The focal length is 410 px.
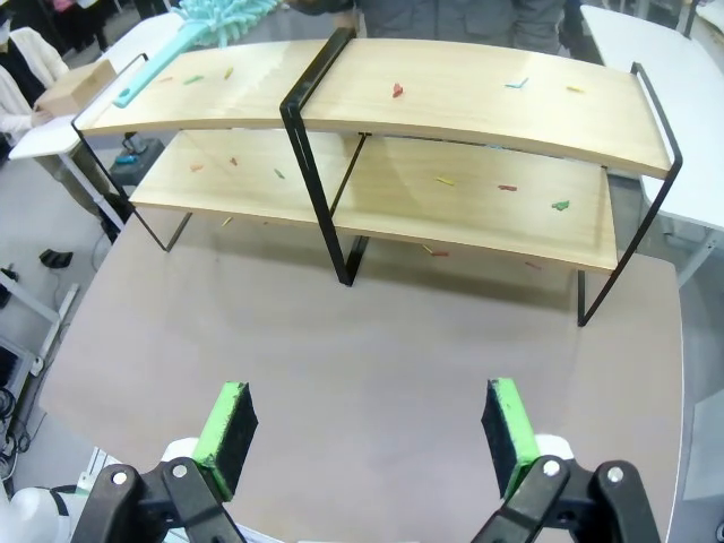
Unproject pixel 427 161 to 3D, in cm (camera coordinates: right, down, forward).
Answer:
(9.9, -18.0, 60.5)

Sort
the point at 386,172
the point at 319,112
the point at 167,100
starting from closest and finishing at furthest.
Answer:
1. the point at 319,112
2. the point at 167,100
3. the point at 386,172

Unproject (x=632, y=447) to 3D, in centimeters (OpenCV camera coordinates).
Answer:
(40.8, 25.5, 48.2)

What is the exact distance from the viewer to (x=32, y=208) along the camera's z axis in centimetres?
251.9

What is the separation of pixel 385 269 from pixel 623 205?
4.346 ft

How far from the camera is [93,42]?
415.2 centimetres

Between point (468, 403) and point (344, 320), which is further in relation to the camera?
point (344, 320)

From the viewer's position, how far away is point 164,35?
1.594 meters

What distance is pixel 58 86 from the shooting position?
134.8cm

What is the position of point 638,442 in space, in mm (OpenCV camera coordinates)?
(419, 250, 484)

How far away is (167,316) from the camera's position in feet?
2.374

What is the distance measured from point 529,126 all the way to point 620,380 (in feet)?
1.415

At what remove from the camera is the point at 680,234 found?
1382 millimetres

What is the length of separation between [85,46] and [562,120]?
639.2 cm

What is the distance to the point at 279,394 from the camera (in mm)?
617

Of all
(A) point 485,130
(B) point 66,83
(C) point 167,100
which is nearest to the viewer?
(A) point 485,130

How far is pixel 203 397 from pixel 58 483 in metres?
1.650

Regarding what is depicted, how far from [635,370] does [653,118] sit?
0.393 m

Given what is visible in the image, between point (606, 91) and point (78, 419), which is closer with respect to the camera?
point (606, 91)

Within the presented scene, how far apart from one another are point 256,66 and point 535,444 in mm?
559

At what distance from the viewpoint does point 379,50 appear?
1.537 ft

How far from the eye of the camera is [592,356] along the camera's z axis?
56.8 cm

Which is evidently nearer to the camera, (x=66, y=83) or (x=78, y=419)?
(x=78, y=419)
